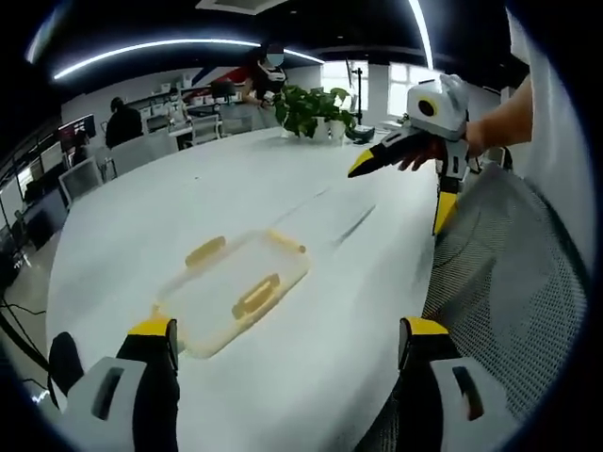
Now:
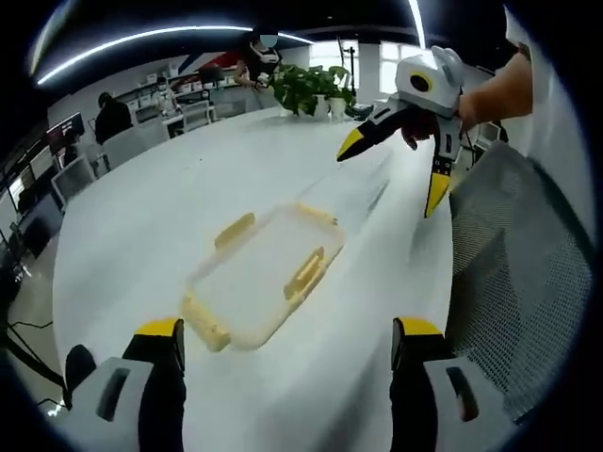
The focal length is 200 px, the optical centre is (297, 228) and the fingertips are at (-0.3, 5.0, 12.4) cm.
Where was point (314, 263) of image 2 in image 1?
[265, 288]
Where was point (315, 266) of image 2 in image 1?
[267, 292]
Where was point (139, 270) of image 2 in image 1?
[125, 276]
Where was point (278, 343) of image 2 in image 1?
[225, 356]
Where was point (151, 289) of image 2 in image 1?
[131, 294]
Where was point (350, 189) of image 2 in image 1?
[328, 217]
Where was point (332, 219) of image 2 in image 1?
[298, 247]
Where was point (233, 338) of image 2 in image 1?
[187, 347]
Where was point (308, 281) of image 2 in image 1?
[260, 304]
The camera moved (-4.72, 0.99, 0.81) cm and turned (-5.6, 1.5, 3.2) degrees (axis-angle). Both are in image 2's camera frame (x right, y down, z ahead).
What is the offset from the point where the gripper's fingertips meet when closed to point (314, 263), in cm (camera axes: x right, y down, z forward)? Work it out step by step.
Match in image 1: (265, 288)
Lens distortion: small
Without the rotation = (265, 288) rotated by (5.6, -1.5, -3.2) degrees = (263, 269)
Disparity in x = 263 - 314 = -51 px
Pixels from centre = 263 - 297 = -34 px
Depth = (focal length * move right - pixels from centre * move ahead) / disparity = (200 * (-4.72) - (-34) * 0.81) / (-51) = (-944 - (-27.54)) / (-51) = -916.46 / (-51) = 18.0 cm
Right of the camera = (x - centre x) * depth / focal length = (314 - 297) * 18.0 / 200 = 1.5 cm
Down from the camera = (y - centre y) * depth / focal length = (263 - 228) * 18.0 / 200 = 3.1 cm
Offset = (right, down, depth) - fingertips = (1.5, 3.1, 18.0) - (-0.3, 5.0, 12.4) = (1.8, -1.9, 5.6) cm
Would the fingertips close on that exact spot? no
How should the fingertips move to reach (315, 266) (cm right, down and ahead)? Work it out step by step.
Match in image 1: (267, 292)
Lens distortion: small
Without the rotation = (267, 292) rotated by (5.6, -1.5, -3.2) degrees = (265, 273)
Disparity in x = 265 - 315 = -50 px
Pixels from centre = 265 - 297 = -32 px
Depth = (focal length * move right - pixels from centre * move ahead) / disparity = (200 * (-4.72) - (-32) * 0.81) / (-50) = (-944 - (-25.92)) / (-50) = -918.08 / (-50) = 18.4 cm
Right of the camera = (x - centre x) * depth / focal length = (315 - 297) * 18.4 / 200 = 1.7 cm
Down from the camera = (y - centre y) * depth / focal length = (266 - 228) * 18.4 / 200 = 3.5 cm
Offset = (right, down, depth) - fingertips = (1.7, 3.5, 18.4) - (-0.3, 5.0, 12.4) = (2.0, -1.5, 6.0) cm
Would the fingertips close on that exact spot? no
